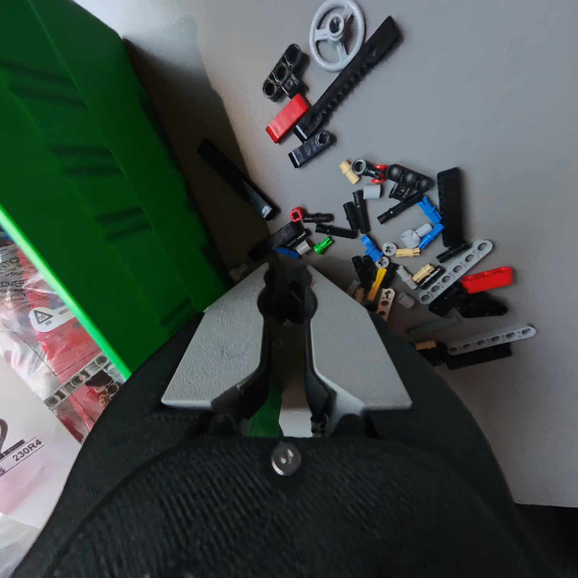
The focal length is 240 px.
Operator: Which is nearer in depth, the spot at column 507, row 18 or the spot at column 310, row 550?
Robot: spot at column 310, row 550
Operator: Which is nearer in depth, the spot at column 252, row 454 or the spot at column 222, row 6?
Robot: spot at column 252, row 454
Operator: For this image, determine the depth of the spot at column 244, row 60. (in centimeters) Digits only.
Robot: 11.9
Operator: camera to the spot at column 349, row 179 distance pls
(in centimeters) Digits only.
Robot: 12.9
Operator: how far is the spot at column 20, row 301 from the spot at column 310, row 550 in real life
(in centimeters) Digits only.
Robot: 17.2
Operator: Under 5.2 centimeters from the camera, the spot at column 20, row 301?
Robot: no
